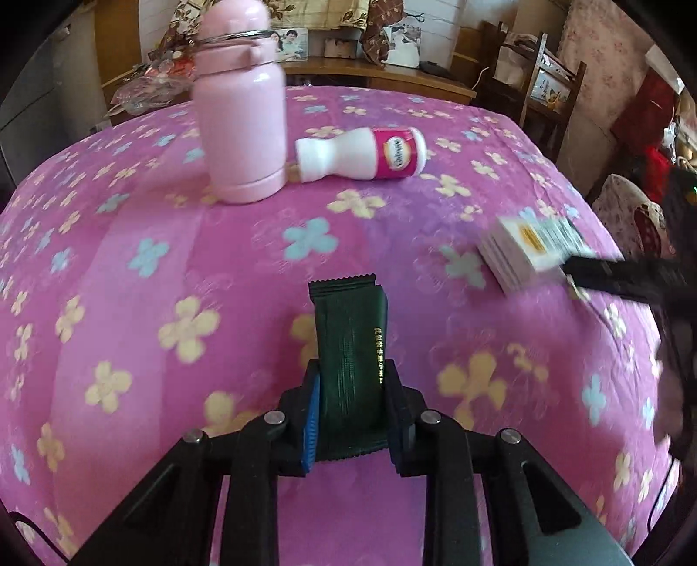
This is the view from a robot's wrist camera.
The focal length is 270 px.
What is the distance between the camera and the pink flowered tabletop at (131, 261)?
15.7 cm.

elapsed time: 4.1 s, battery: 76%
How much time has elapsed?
The elapsed time is 4.1 s.

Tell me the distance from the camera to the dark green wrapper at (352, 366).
10.6 cm.

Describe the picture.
A black gripper holds a small packet over a table with a flowered cloth, with a flask, a bottle and a box further back.

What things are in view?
In view are a pink flask, a white bottle lying on its side, a dark green packet, a small box, black grippers, a flowered tablecloth and a wooden chair.

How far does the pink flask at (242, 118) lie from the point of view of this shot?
13.5 cm.

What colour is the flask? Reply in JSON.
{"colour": "pink"}

